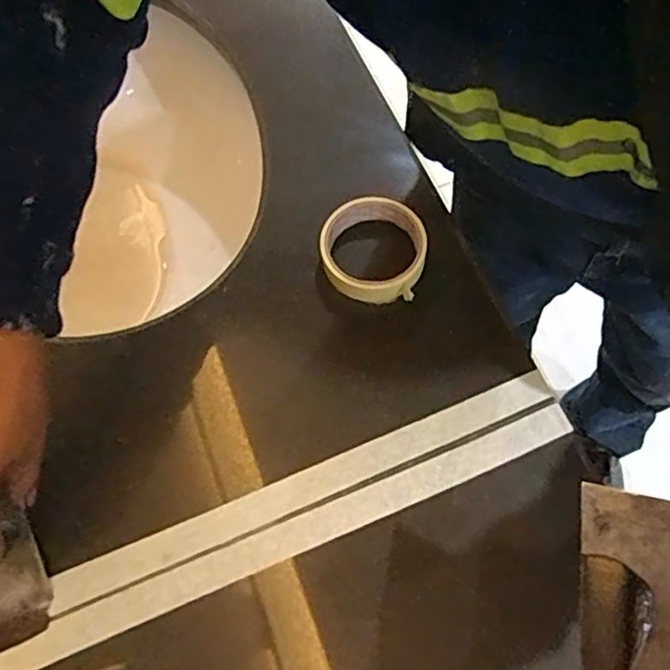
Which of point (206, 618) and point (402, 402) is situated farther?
point (402, 402)

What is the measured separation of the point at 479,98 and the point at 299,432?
0.268 metres

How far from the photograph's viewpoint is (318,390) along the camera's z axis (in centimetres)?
48.3

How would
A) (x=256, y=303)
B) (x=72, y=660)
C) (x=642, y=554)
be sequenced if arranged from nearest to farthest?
(x=642, y=554) < (x=72, y=660) < (x=256, y=303)

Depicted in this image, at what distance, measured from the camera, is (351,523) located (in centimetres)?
44.2

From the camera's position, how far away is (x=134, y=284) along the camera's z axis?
2.518 ft

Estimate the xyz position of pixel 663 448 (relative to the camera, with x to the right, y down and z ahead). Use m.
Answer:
(0.738, 0.253, 1.321)

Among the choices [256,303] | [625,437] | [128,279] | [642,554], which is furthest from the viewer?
[625,437]

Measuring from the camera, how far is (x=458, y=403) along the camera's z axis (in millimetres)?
474

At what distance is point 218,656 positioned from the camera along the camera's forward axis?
0.416m

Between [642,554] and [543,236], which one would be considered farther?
[543,236]

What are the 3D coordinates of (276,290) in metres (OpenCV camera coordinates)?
(-0.048, -0.038, 0.519)

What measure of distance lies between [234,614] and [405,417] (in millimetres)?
182

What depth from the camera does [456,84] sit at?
34.8 cm

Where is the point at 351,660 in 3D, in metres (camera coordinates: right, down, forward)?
(0.012, 0.213, 0.407)

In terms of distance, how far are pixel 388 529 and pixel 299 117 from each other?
394 mm

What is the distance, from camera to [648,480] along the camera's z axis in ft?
4.324

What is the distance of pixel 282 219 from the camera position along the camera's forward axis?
55.4 cm

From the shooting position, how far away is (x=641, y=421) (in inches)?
40.85

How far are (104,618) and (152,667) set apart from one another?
4.6 centimetres

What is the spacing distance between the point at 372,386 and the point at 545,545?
0.562 feet

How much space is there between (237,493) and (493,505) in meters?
0.186

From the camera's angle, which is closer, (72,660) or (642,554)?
(642,554)
